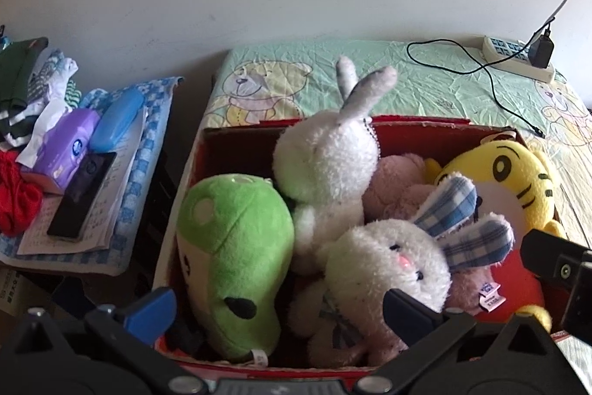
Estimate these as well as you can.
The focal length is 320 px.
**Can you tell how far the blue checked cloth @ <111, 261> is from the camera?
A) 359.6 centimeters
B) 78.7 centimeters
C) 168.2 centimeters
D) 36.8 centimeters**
D)

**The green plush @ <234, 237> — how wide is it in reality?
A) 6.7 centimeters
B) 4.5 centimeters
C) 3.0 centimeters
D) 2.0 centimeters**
A)

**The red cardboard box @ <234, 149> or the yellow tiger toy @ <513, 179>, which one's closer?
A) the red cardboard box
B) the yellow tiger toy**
B)

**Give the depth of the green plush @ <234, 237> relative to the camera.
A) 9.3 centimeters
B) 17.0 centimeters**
B)

